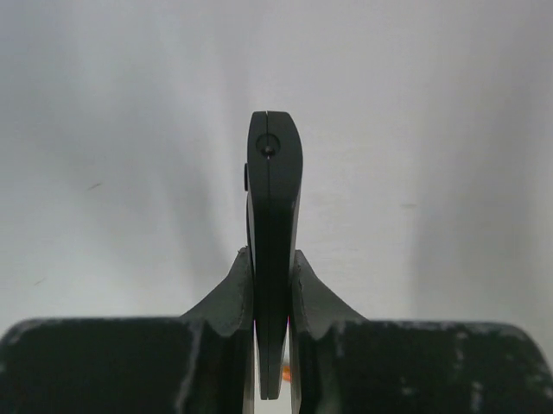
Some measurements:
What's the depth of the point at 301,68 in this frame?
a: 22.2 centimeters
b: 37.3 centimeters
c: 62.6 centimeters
a
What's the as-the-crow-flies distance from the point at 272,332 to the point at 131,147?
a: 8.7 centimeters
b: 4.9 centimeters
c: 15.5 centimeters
c
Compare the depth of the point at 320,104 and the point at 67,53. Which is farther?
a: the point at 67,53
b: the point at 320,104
b
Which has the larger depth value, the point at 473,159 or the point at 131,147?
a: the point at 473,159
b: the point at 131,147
a
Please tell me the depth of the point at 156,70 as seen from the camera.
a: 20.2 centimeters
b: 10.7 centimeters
a
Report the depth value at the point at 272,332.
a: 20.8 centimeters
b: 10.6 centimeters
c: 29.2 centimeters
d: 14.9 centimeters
b
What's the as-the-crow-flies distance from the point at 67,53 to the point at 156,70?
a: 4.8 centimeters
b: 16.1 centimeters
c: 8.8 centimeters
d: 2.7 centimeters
a
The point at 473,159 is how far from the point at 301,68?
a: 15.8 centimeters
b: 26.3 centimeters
a
